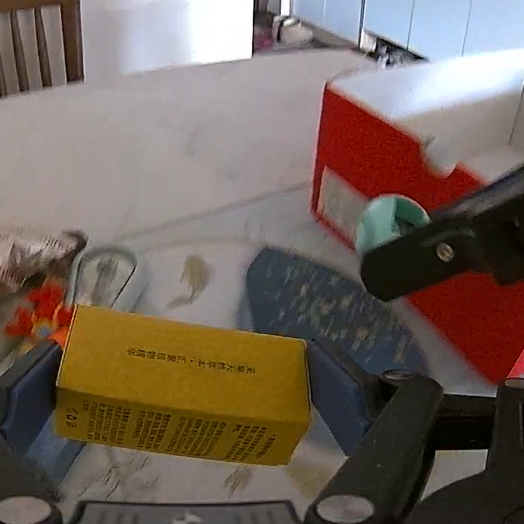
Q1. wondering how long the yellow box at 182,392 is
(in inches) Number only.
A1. 2.6

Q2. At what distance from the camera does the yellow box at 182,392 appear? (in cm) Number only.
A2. 13.6

